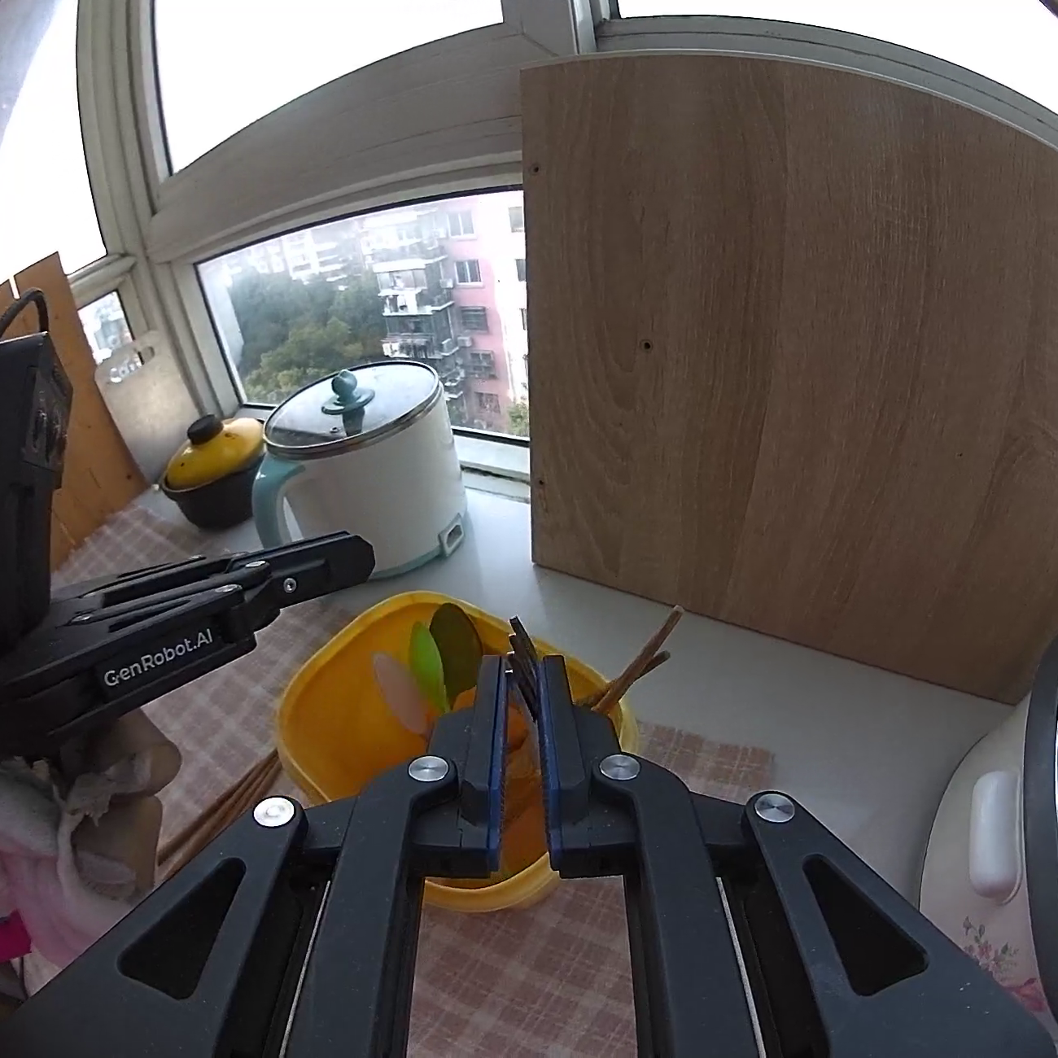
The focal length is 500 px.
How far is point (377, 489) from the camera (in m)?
0.394
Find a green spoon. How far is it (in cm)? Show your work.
Location: (458, 640)
Opposite edges: (447, 603), (469, 688)
Size in pixels = sqrt((469 - 447)^2 + (688 - 603)^2) = 88 px
Physical size ≈ 4.4 cm
Depth = focal length * physical size / size in pixels = 500 * 4.4 / 88 = 25.0 cm
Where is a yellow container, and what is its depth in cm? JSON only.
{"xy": [336, 732], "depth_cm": 22.6}
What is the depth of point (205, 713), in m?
0.354
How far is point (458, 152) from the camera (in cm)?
30.5
